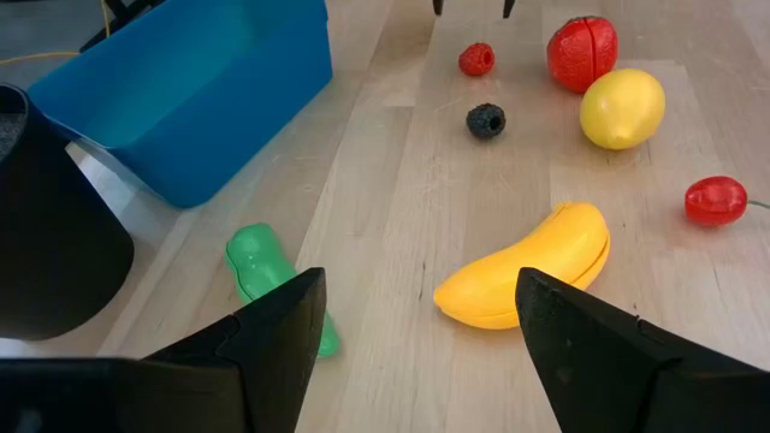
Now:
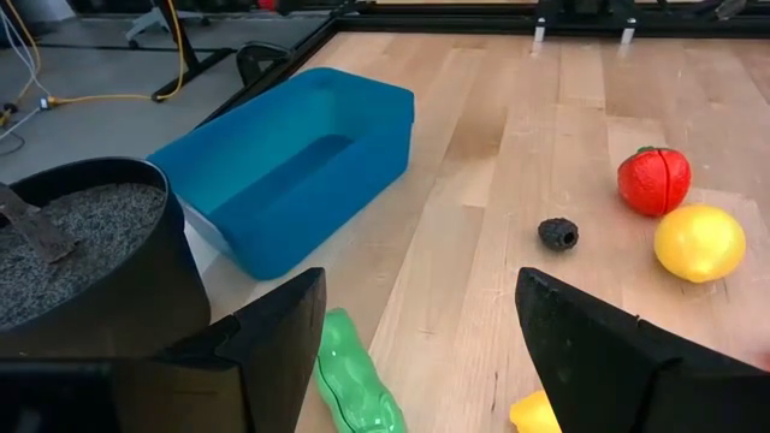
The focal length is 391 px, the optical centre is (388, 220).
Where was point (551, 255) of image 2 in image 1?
[479, 144]
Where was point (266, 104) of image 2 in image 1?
[164, 20]
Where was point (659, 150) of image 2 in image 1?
[585, 19]
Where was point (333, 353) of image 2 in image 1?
[250, 262]
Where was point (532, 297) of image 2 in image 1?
on the gripper
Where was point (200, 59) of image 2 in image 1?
[126, 5]
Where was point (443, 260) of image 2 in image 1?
[370, 164]
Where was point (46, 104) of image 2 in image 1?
out of view
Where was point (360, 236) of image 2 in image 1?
[285, 151]
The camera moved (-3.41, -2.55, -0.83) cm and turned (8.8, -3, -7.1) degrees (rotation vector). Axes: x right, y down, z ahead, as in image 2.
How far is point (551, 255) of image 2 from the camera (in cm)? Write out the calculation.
In image 1: (479, 144)
Lens distortion: small
Corrected for the turn = (479, 144) rotated by (-8.8, 3, 7.1) degrees = (504, 217)
Shift in x = 504 - 551 = -47 px
Pixels from centre = 504 - 388 = 116 px
Depth = (focal length * move right - pixels from centre * move ahead) / shift = (391 * (-3.41) - 116 * (-0.83)) / (-47) = (-1333.31 - (-96.28)) / (-47) = -1237.03 / (-47) = 26.3 cm
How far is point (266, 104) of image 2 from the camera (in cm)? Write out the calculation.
In image 1: (164, 20)
Lens distortion: small
Corrected for the turn = (164, 20) rotated by (-8.8, 3, 7.1) degrees = (224, 73)
Shift in x = 224 - 266 = -42 px
Pixels from centre = 224 - 388 = -164 px
Depth = (focal length * move right - pixels from centre * move ahead) / shift = (391 * (-3.41) - (-164) * (-0.83)) / (-42) = (-1333.31 - 136.12) / (-42) = -1469.43 / (-42) = 35.0 cm
